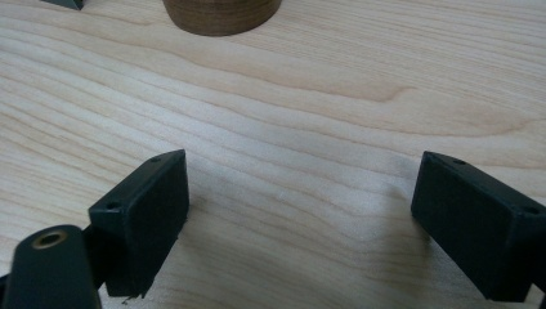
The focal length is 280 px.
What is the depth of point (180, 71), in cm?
13.2
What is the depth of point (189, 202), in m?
0.10
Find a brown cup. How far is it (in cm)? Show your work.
Location: (207, 17)
Edges: (171, 18), (268, 18)
Size in pixels = 268 - 171 = 97 px
Real size ≈ 4.9 cm
Distance from the camera = focal length * real size / size in pixels = 280 * 4.9 / 97 = 14.1 cm
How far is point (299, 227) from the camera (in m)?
0.10
